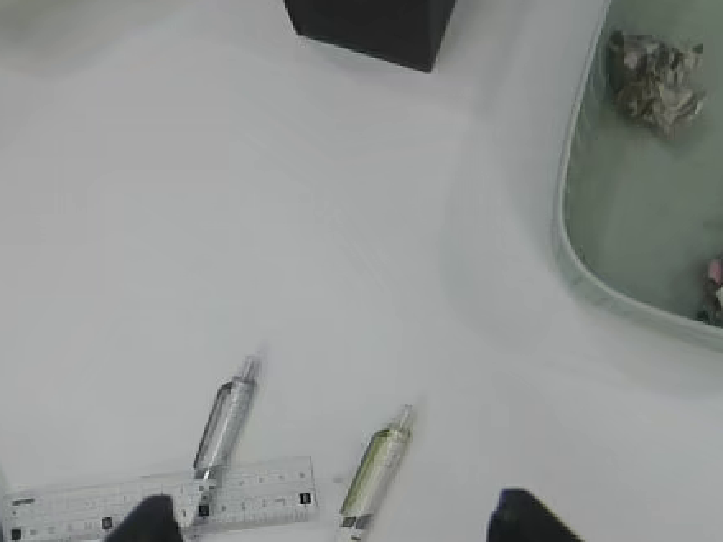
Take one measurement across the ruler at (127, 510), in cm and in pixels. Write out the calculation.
Physical span ≈ 15.8 cm
Edges: (2, 525), (315, 489)
Apparent span = √((315 - 2)² + (525 - 489)²) = 315 px
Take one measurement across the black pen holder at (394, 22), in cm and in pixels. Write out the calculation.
Physical span ≈ 7.5 cm
Edges: (293, 27), (445, 27)
Apparent span = 445 - 293 = 152 px
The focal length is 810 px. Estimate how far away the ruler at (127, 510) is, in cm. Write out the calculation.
Distance = focal length × physical span / apparent span = 810 × 15.8 / 315 = 40.6 cm
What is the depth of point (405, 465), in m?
0.38
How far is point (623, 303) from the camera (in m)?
0.29
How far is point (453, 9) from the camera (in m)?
0.40
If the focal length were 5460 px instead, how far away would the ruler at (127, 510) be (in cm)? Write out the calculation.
Distance = focal length × physical span / apparent span = 5460 × 15.8 / 315 = 273.9 cm
